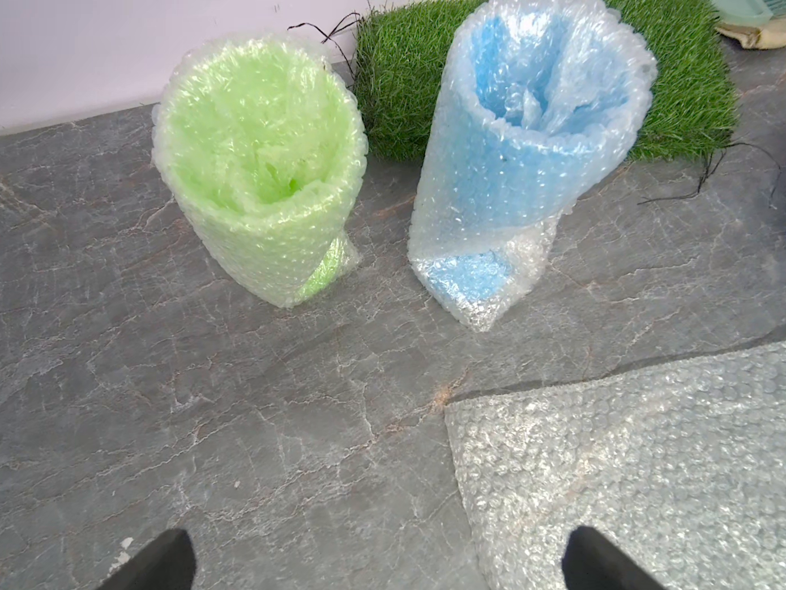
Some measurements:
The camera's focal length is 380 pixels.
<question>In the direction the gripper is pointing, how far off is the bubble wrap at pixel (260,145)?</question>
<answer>Approx. 6.1 in.</answer>
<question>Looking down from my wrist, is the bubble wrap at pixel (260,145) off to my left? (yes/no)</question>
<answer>Yes.</answer>
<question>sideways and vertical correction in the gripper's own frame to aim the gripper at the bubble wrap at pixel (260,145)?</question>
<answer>Left: 2.2 in; up: 3.2 in.</answer>
